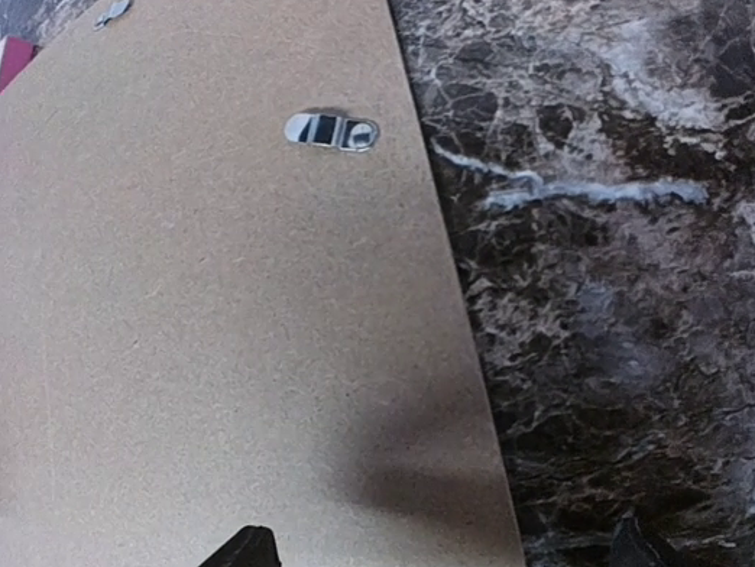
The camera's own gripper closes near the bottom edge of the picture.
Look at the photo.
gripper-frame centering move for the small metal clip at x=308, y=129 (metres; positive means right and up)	[-0.034, 0.077]
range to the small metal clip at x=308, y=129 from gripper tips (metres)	0.103
